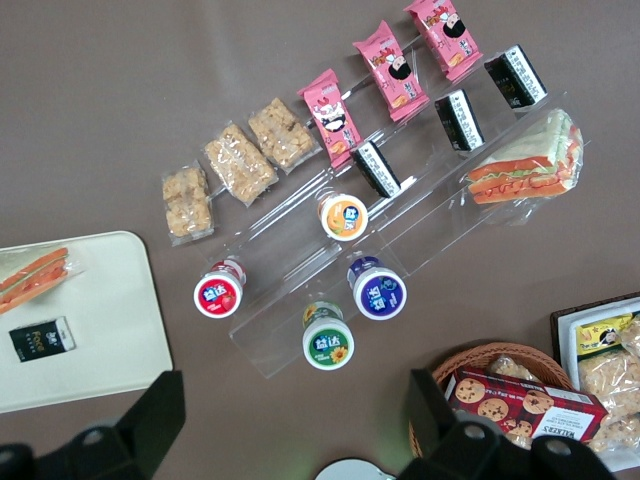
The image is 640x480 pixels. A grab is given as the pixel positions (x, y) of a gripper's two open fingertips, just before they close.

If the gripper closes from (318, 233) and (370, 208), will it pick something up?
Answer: Yes

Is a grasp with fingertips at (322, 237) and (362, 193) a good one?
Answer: Yes

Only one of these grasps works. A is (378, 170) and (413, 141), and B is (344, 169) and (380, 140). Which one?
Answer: B

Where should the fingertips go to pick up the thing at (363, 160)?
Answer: [[357, 182], [389, 158]]

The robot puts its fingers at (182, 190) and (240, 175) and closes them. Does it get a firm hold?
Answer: No

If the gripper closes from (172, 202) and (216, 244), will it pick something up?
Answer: No

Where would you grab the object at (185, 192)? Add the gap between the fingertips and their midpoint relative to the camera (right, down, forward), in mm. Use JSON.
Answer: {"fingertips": [[162, 209], [216, 197]], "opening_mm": 83, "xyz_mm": [-203, -56, 577]}

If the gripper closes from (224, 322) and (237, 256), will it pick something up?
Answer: Yes

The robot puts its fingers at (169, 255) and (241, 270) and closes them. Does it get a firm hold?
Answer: No

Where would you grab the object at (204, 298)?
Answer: [[195, 273], [248, 303]]

